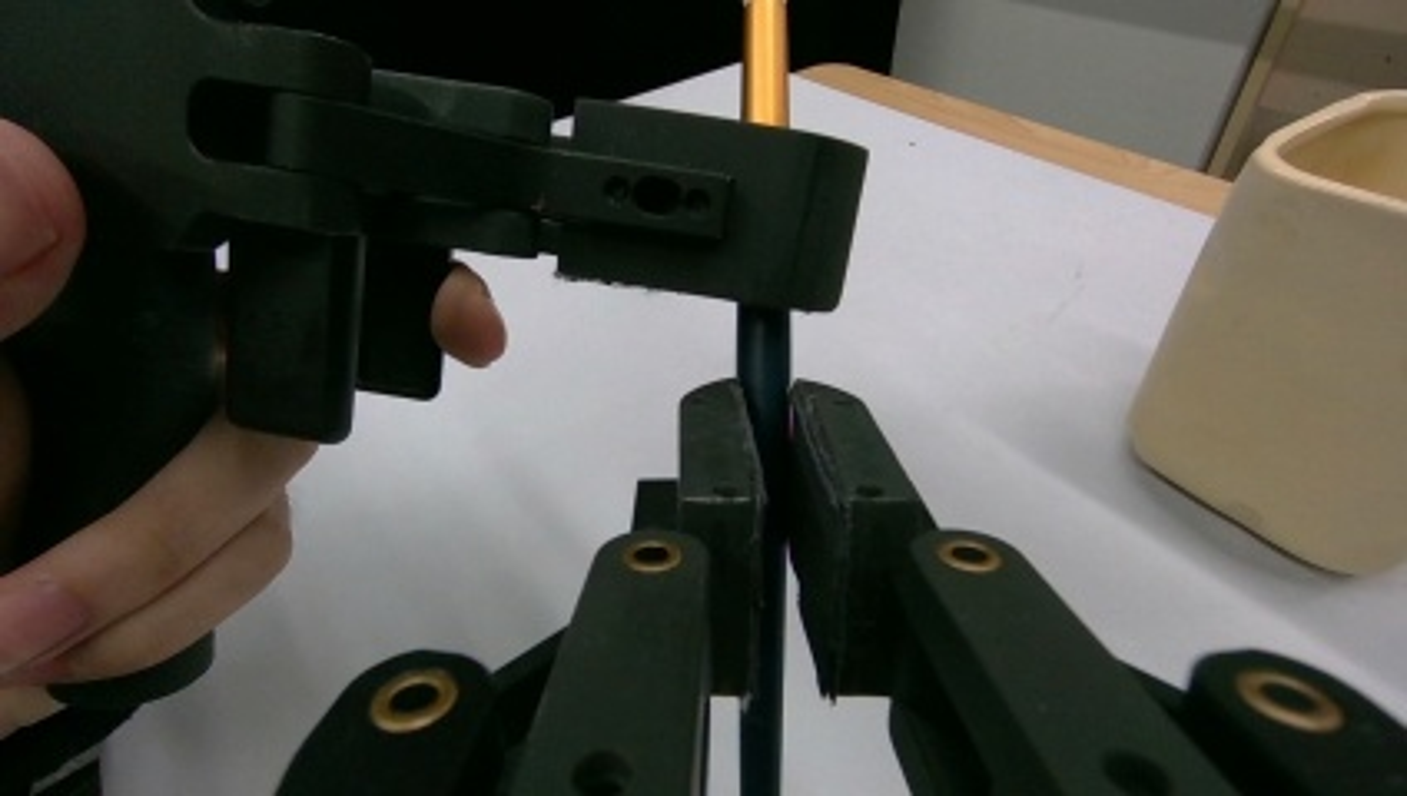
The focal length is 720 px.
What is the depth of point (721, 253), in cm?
9.5
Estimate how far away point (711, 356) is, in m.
0.307
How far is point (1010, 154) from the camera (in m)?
0.437
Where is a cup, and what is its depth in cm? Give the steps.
Pixel: (1269, 416)
Edge pixels: (1267, 137), (1267, 538)
Span in pixels = 538 - 137 = 401 px
True span ≈ 11.5 cm
Distance from the camera = focal length × true span / span in pixels = 720 × 11.5 / 401 = 20.6 cm
